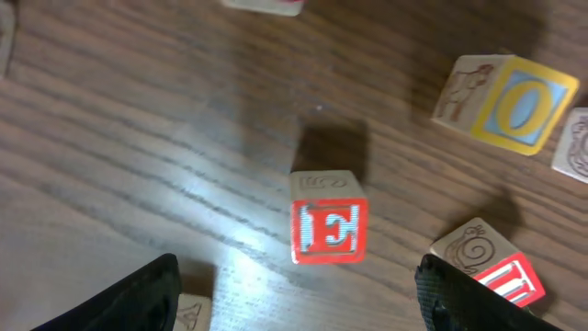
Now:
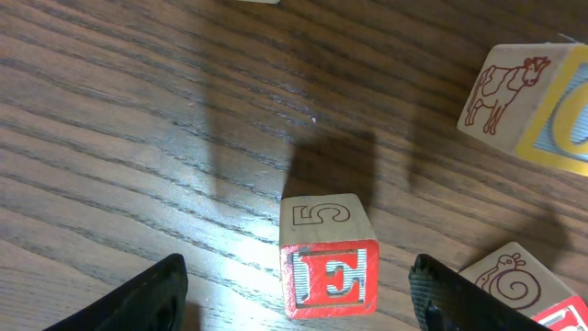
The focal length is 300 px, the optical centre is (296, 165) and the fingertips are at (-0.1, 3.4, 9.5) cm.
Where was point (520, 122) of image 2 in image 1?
[473, 112]
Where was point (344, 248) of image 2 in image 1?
[341, 204]
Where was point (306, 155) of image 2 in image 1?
[312, 138]
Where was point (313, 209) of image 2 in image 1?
[317, 179]
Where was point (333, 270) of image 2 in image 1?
[332, 223]
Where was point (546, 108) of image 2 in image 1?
[490, 100]
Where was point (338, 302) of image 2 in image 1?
[334, 251]
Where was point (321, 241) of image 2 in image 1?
[323, 198]
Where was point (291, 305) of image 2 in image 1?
[297, 252]
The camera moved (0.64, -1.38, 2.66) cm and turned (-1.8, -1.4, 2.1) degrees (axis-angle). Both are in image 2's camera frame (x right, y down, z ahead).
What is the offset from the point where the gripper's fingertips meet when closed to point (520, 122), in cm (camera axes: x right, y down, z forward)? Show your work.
In image 1: (473, 112)
Lens distortion: small
Corrected for the turn = (473, 112) rotated by (1.8, 1.4, -2.1) degrees = (482, 95)
Parallax in x = 482 - 520 = -38 px
Pixels from centre = 482 - 296 = 186 px
Depth = (focal length × move right - pixels from centre × move ahead) / parallax = (300 × 0.64 - 186 × 2.66) / (-38) = (192 - 494.76) / (-38) = -302.76 / (-38) = 8.0 cm
Right of the camera = (x - centre x) × depth / focal length = (520 - 296) × 8.0 / 300 = 6.0 cm
Down from the camera = (y - centre y) × depth / focal length = (122 - 165) × 8.0 / 300 = -1.1 cm
Offset = (right, down, depth) - fingertips = (6.0, -1.1, 8.0) - (-0.1, 3.4, 9.5) = (6.1, -4.5, -1.5) cm
If I closed now, would that point be between the fingertips? no
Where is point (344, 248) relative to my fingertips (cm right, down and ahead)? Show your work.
In image 1: (341, 204)
Lens distortion: small
Corrected for the turn = (341, 204) rotated by (1.8, 1.4, -2.1) degrees = (350, 193)
Parallax in y = 193 - 248 = -55 px
Pixels from centre = 193 - 165 = 28 px
Depth = (focal length × move down - pixels from centre × move ahead) / parallax = (300 × (-1.38) - 28 × 2.66) / (-55) = (-414 - 74.48) / (-55) = -488.48 / (-55) = 8.9 cm
Right of the camera = (x - centre x) × depth / focal length = (344 - 296) × 8.9 / 300 = 1.4 cm
Down from the camera = (y - centre y) × depth / focal length = (248 - 165) × 8.9 / 300 = 2.5 cm
Offset = (right, down, depth) - fingertips = (1.4, 2.5, 8.9) - (-0.1, 3.4, 9.5) = (1.5, -0.9, -0.6) cm
If I closed now, would that point be between the fingertips? maybe
